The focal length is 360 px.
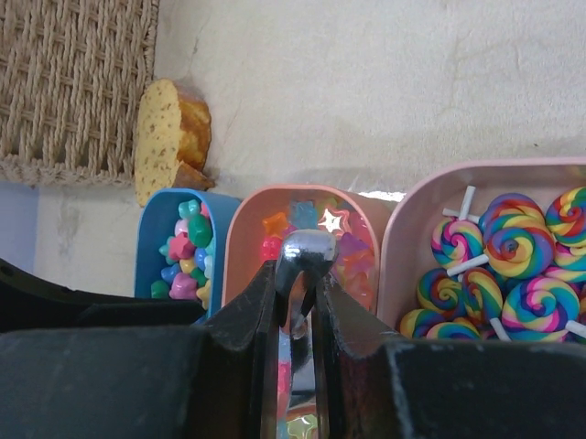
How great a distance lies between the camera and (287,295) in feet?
0.368

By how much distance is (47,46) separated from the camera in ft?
0.965

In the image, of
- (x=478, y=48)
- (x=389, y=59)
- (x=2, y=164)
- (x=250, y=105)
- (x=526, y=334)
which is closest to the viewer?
(x=526, y=334)

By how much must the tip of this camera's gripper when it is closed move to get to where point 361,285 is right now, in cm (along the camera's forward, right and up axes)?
(3.5, 3.3, -1.3)

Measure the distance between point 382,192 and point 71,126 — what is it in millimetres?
279

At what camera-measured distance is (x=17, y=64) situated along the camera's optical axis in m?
0.281

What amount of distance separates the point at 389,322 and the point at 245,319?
0.298 ft

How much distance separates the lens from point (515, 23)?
0.537 ft

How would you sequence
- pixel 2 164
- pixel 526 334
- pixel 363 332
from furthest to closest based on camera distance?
pixel 2 164 > pixel 526 334 > pixel 363 332

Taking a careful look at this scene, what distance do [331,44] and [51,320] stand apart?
23.4cm

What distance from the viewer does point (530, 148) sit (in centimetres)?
15.8

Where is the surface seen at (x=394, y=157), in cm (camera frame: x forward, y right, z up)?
(19.9, 5.2, 3.7)

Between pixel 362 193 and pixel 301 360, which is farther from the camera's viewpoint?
pixel 362 193

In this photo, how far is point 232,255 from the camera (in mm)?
218

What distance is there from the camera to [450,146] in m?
0.180

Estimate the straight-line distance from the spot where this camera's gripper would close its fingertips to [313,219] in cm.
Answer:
6.5

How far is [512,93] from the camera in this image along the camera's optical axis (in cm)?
16.3

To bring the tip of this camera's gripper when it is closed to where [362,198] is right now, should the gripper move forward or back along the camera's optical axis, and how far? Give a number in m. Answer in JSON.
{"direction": "forward", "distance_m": 0.025}

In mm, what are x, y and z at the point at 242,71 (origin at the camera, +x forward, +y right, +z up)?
(282, -46, 121)

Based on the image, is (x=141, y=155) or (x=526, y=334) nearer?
(x=526, y=334)

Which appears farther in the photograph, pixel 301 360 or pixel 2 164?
pixel 2 164

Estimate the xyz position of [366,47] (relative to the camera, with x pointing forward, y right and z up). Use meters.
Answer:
(0.213, 0.039, 0.106)

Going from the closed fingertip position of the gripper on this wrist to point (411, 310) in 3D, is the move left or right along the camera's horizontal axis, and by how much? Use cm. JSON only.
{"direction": "right", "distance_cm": 5.5}

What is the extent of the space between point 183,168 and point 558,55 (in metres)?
0.244

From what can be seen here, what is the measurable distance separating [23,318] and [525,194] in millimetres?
255

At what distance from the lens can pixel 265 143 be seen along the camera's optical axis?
26.3 centimetres

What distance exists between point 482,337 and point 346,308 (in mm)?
84
